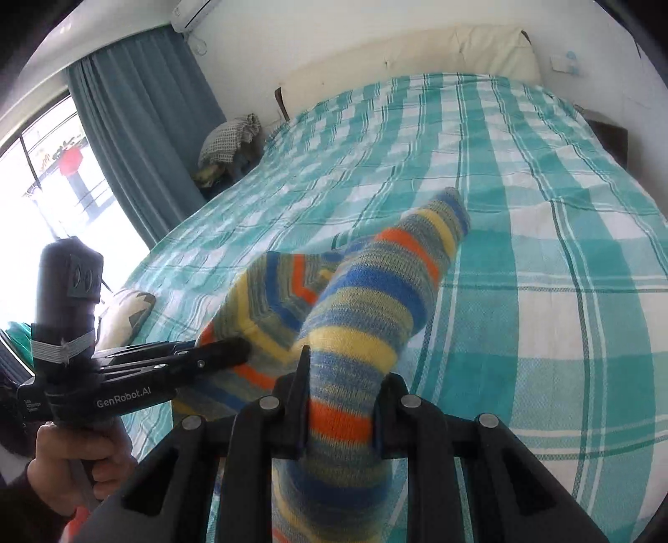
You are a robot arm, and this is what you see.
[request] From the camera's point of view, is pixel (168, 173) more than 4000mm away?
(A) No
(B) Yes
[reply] A
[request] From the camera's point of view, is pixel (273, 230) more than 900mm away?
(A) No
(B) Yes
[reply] A
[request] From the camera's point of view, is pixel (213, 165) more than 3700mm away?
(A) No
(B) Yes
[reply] A
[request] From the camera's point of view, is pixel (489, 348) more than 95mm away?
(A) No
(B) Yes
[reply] B
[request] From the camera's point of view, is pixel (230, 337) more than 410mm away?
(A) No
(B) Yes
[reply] A
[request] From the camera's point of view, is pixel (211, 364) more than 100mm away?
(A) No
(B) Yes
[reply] B
